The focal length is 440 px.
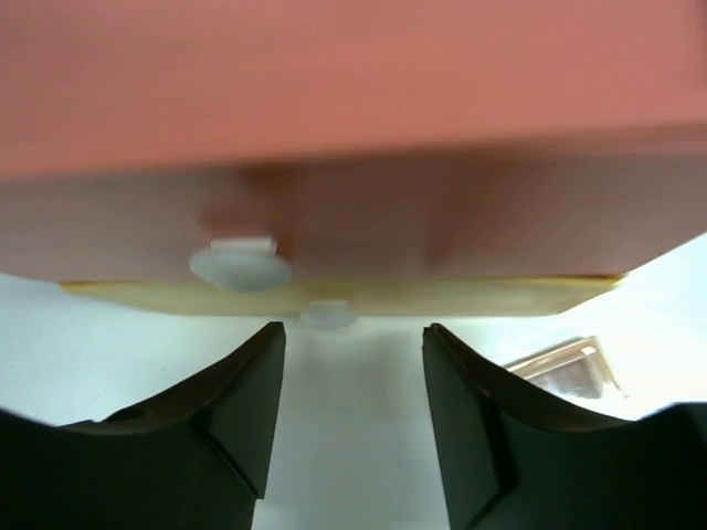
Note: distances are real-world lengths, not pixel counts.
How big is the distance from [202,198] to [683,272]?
0.631ft

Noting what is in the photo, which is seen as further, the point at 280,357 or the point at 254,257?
the point at 280,357

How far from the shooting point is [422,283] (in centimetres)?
12.7

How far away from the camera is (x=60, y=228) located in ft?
0.30

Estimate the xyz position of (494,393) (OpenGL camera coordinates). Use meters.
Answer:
(0.026, -0.025, -0.086)

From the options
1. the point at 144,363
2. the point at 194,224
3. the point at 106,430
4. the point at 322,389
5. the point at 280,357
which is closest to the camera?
the point at 106,430

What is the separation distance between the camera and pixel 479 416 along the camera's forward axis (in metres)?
0.08

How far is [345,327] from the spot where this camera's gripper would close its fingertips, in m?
0.05

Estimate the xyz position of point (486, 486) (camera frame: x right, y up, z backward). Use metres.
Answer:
(0.023, -0.040, -0.080)

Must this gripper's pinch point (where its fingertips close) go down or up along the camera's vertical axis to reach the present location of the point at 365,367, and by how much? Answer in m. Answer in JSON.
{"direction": "down", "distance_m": 0.022}

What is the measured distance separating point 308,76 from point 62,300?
0.761 feet

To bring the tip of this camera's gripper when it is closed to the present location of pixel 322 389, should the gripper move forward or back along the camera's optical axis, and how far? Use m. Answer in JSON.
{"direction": "forward", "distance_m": 0.046}

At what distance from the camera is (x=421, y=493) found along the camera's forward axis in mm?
177

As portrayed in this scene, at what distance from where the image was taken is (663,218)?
0.08m

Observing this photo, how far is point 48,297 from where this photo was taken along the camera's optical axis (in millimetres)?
235

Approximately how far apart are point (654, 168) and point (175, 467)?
0.08 meters

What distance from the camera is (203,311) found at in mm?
198

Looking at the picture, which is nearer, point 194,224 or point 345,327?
point 194,224

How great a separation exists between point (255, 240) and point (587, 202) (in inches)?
2.47

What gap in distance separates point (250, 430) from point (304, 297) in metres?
0.06

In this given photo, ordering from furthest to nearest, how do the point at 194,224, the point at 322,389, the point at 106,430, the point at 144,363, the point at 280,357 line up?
the point at 144,363, the point at 322,389, the point at 280,357, the point at 194,224, the point at 106,430

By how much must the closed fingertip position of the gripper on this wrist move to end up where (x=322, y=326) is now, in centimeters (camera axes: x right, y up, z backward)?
(-1.5, -0.4, -4.7)

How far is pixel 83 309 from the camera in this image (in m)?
0.23

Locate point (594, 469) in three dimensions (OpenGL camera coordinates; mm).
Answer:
(26, -23, -49)

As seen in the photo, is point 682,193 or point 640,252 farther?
point 640,252

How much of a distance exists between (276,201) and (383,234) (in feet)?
0.08

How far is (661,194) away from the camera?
0.07 metres
